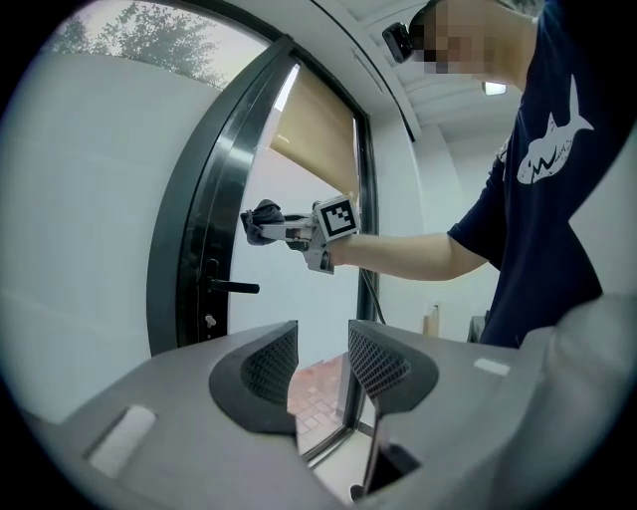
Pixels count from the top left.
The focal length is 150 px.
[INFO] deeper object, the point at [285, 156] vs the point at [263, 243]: the point at [285, 156]
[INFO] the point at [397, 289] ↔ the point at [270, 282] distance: 30.6 in
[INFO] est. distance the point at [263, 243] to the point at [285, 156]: 16.5 in
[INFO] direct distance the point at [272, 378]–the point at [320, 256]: 9.4 in
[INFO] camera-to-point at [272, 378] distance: 3.0 in
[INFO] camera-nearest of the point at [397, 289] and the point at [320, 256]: the point at [320, 256]
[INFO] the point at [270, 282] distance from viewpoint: 18.4 in
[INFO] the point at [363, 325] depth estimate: 3.9 in
